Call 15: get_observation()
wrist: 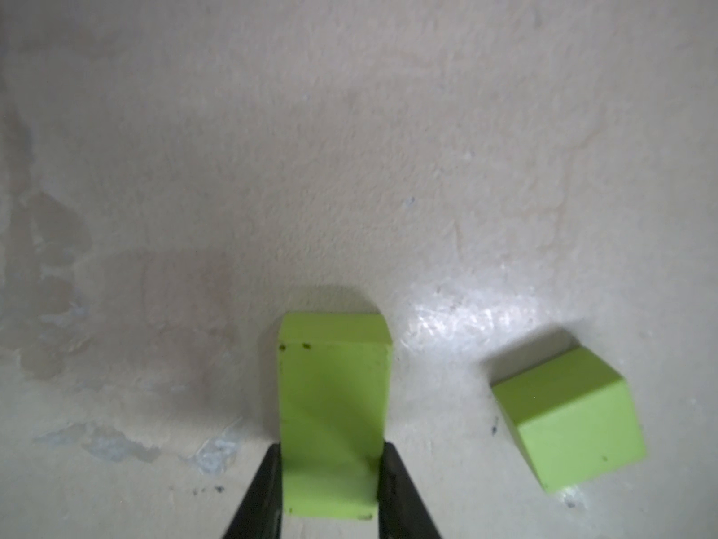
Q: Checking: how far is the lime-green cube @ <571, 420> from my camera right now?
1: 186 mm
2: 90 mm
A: 2
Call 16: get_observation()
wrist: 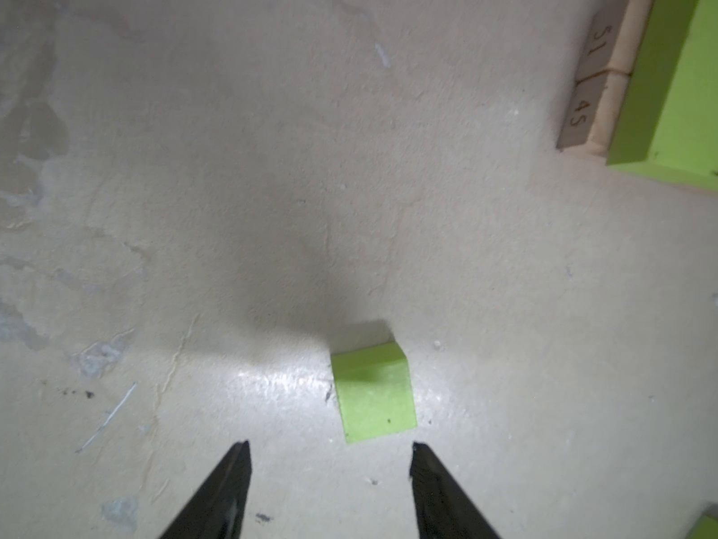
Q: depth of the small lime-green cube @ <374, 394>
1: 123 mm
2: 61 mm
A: 1
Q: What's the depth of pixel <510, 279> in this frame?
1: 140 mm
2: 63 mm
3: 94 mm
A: 1
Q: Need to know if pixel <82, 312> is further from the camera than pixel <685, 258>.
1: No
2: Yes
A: 1
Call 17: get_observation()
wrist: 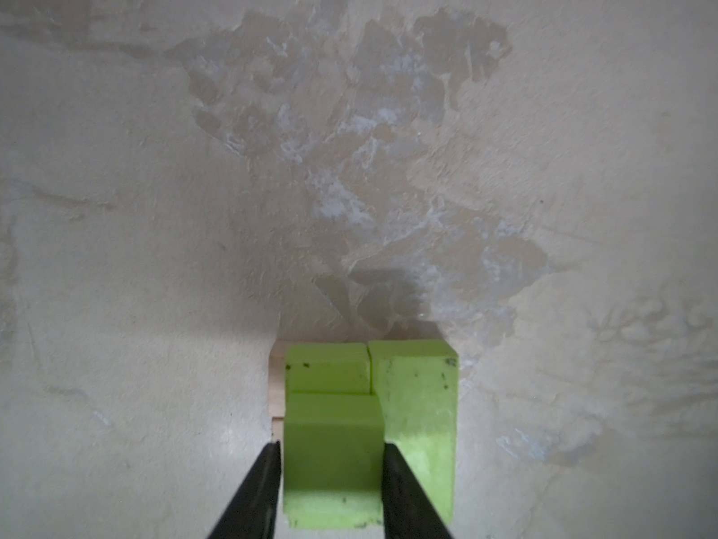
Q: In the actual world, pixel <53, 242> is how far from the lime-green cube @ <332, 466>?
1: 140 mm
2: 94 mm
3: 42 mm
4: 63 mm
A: 1
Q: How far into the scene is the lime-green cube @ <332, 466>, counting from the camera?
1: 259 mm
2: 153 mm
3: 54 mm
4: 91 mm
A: 4
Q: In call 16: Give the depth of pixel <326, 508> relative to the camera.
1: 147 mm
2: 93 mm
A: 1
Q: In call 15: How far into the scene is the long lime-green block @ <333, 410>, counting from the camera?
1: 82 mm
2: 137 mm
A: 1
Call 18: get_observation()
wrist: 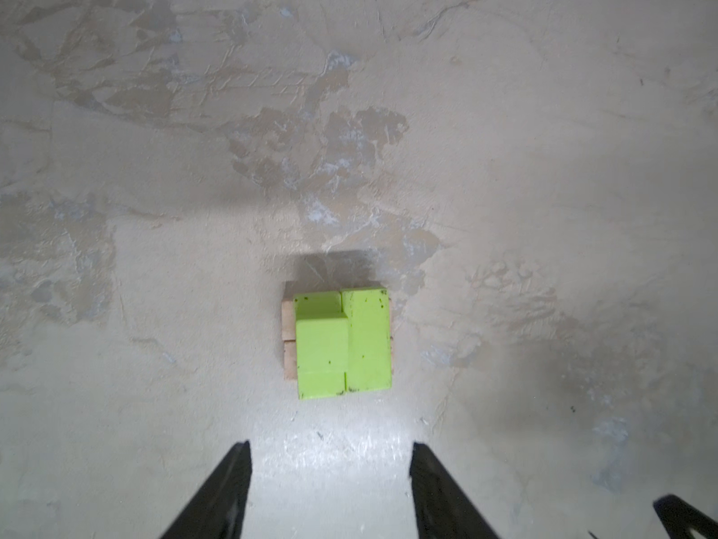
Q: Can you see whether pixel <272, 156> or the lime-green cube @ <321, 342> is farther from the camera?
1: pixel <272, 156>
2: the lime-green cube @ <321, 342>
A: 1
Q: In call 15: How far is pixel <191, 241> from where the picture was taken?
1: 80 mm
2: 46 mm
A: 1
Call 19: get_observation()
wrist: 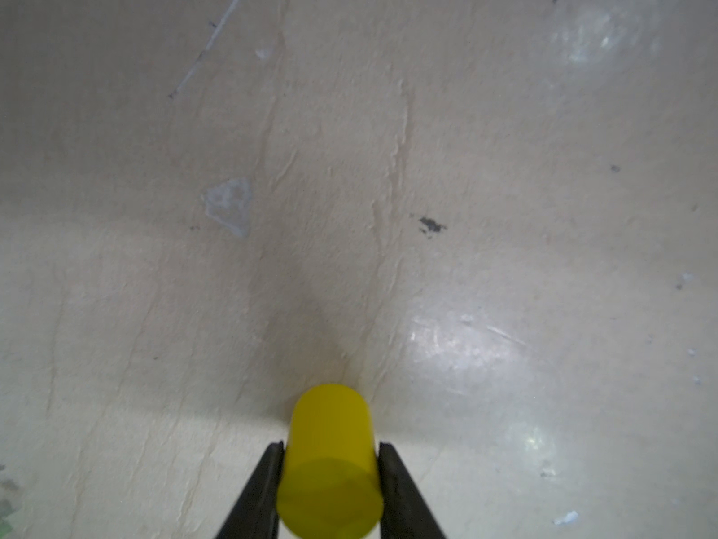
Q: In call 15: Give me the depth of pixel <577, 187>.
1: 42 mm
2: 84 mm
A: 2
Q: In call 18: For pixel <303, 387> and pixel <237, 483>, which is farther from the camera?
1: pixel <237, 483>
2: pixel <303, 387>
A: 2
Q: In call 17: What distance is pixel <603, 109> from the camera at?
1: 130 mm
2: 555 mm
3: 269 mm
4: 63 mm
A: 1
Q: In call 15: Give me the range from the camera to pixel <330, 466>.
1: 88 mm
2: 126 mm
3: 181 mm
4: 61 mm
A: 1
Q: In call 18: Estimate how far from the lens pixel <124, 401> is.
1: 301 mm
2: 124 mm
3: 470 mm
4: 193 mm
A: 4
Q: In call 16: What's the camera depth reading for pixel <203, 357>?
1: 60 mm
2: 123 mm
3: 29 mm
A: 2
